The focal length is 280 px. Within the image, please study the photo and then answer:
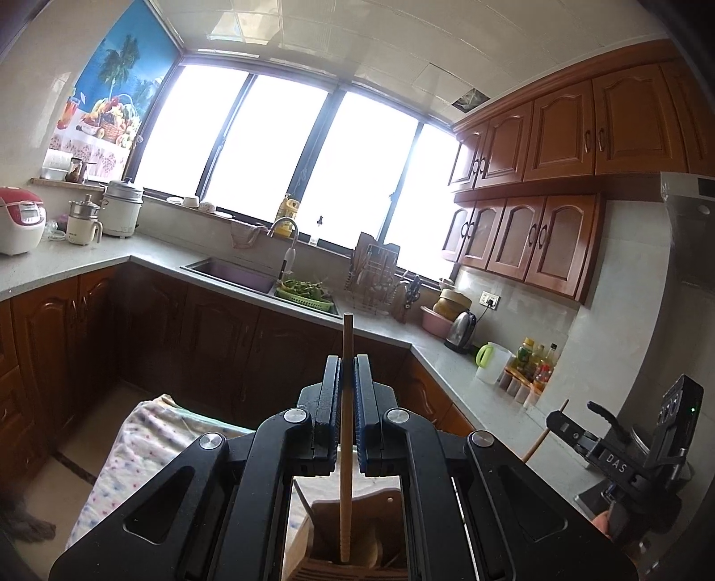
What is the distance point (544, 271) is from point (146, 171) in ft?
8.362

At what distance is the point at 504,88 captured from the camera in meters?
1.012

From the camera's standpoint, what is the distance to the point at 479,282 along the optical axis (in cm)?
175.0

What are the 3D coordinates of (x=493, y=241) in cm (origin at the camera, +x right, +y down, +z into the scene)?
(78.1, -27.1, 127.7)

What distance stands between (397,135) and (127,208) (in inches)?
73.68

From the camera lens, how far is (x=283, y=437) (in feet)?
0.210

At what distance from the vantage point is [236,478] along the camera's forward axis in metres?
0.057

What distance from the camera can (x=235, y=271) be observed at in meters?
1.505

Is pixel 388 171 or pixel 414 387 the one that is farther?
pixel 388 171

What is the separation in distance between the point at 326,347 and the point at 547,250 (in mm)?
1066

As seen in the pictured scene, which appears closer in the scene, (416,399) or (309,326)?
(416,399)

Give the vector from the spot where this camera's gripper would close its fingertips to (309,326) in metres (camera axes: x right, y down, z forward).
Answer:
(-0.148, 0.112, 1.064)

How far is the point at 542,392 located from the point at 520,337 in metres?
0.483

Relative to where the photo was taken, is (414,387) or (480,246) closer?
(414,387)

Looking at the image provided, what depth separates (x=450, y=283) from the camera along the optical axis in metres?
1.906

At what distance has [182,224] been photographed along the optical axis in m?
1.524

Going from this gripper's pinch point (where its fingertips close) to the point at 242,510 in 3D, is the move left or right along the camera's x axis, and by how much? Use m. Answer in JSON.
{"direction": "left", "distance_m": 0.020}

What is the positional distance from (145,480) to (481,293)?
1.891 meters

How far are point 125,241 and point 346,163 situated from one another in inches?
59.55

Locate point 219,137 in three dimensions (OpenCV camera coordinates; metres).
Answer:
(-0.884, -1.109, 1.593)

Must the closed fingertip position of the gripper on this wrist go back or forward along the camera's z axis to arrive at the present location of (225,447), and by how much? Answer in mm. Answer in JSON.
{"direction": "back", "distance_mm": 72}

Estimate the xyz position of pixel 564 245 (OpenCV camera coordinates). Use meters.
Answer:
(0.868, -0.188, 0.819)

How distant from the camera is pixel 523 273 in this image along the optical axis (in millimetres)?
1015

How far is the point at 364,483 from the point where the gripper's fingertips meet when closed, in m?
0.427

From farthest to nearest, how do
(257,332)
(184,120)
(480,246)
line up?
1. (184,120)
2. (480,246)
3. (257,332)

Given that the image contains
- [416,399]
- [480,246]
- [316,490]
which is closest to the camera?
[316,490]

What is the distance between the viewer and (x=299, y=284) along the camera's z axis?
4.515 ft
